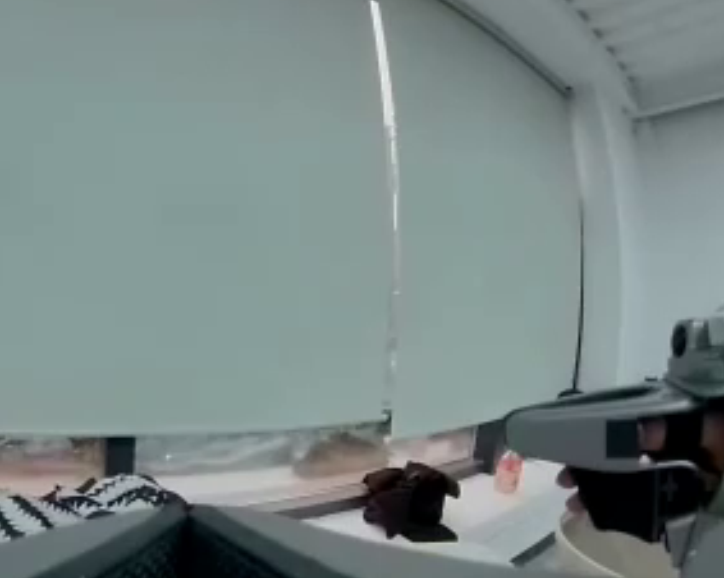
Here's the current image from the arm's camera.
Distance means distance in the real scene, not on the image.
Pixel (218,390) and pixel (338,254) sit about fifty-three centimetres from each other.
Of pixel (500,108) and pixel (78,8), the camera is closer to pixel (78,8).
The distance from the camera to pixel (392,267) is one hundred thirty-three centimetres.
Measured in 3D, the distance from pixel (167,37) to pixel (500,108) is one hundred fifty-eight centimetres.
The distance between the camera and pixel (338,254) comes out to one hundred eighteen centimetres.
